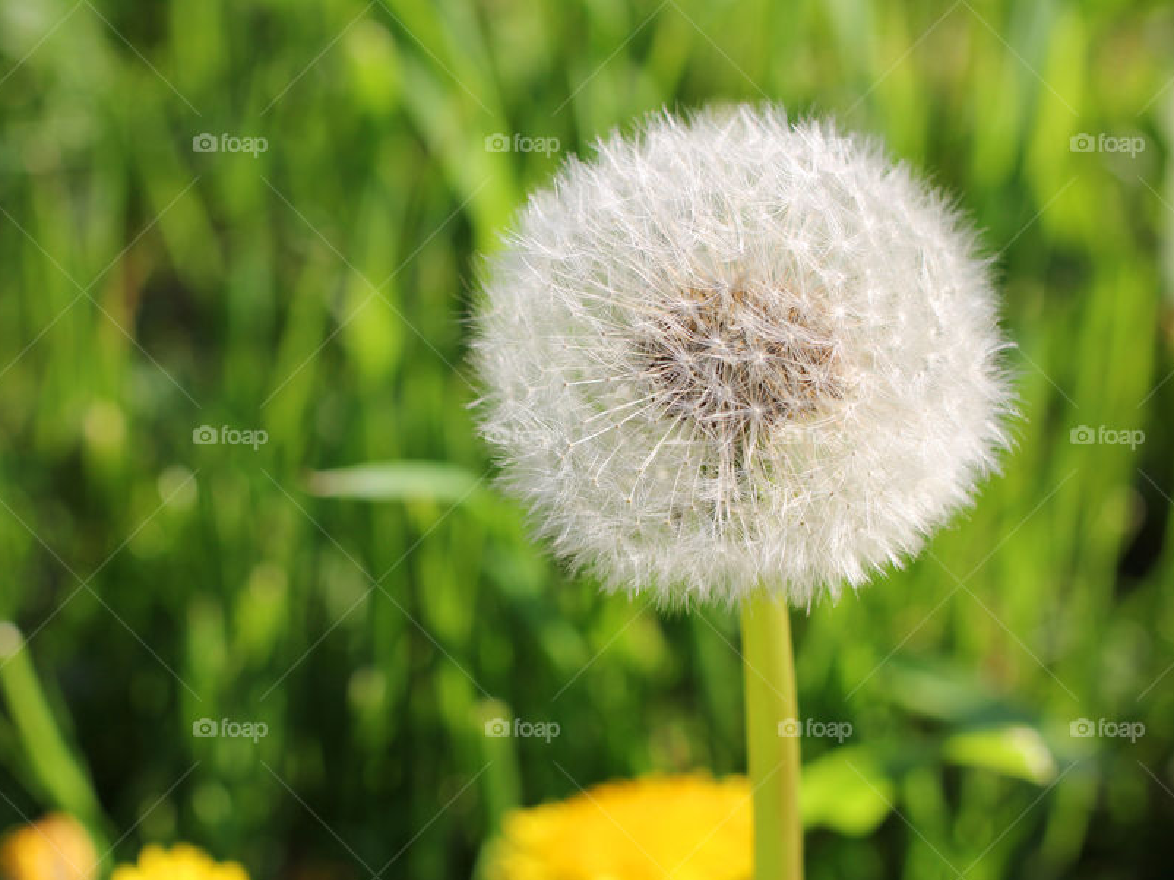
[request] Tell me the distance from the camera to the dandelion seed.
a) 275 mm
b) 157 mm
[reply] b
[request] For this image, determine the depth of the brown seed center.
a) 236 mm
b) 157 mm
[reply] b
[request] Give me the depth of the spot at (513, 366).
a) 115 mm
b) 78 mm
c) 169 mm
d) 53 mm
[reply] c
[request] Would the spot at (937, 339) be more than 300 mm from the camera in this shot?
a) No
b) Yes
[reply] a
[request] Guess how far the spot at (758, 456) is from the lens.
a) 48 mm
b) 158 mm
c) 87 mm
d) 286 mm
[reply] b
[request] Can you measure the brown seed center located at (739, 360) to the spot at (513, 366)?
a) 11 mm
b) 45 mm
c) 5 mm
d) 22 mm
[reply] d
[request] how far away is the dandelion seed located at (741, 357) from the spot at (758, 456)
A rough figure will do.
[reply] 8 mm
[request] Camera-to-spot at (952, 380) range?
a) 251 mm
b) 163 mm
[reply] b
